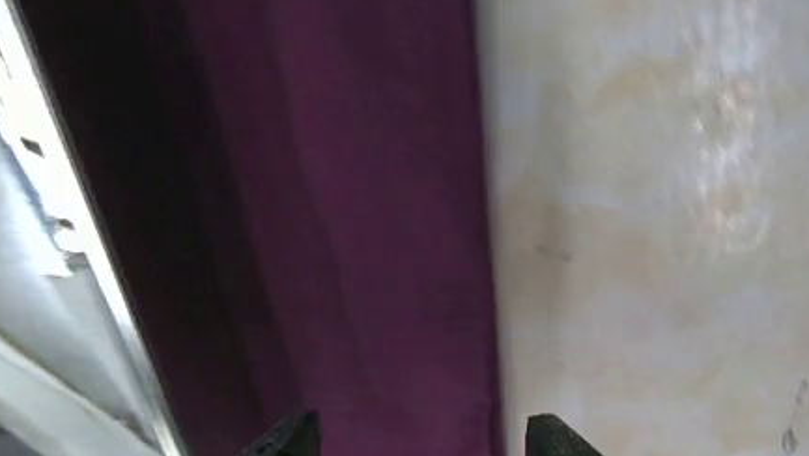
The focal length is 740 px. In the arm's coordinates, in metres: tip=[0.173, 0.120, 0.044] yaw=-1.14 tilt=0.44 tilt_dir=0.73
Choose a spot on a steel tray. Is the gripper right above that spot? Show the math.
Steel tray: at (51, 240)
Spot straight below the gripper: (443, 358)
Error right in the image ≈ -0.093 m
Error up in the image ≈ 0.026 m
Image right, in the arm's axes = (cos(yaw), sin(yaw)) = (cos(-1.14), sin(-1.14)) = (0.418, -0.909)
Image up, in the arm's axes = (-sin(yaw), cos(yaw)) = (0.909, 0.418)
Move = error right · image right + error up · image up = -0.093 · (0.418, -0.909) + 0.026 · (0.909, 0.418) = (-0.015, 0.095) m
Goal = tip + move = (0.173, 0.120) + (-0.015, 0.095) = (0.158, 0.215) m
Distance to move = √((-0.015)² + 0.095²) = 0.096 m
Lined up (within 0.02 m)? 0.096 ≥ 0.02, so no
